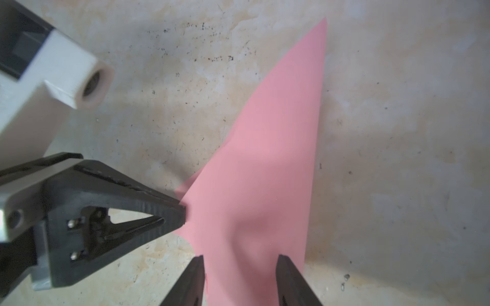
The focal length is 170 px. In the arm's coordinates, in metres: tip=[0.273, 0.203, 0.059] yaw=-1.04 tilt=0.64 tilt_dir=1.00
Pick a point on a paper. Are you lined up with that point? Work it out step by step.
Paper: pixel (267, 159)
Going straight down, the gripper lands at: (260, 236)
Offset right in the picture ≈ 0.007 m
Offset up in the picture ≈ 0.056 m
Picture right, in the arm's axes = (cos(yaw), sin(yaw)) = (cos(-1.04), sin(-1.04)) = (0.506, -0.862)
Picture up, in the arm's axes = (-sin(yaw), cos(yaw)) = (0.862, 0.506)
Move = offset right × picture right + offset up × picture up = 0.007 × (0.506, -0.862) + 0.056 × (0.862, 0.506) = (0.052, 0.022) m
Target = tip + move = (0.273, 0.203) + (0.052, 0.022) = (0.325, 0.225) m
Length of the move = √(0.052² + 0.022²) = 0.056 m
Lined up (within 0.02 m)? 0.056 ≥ 0.02, so no
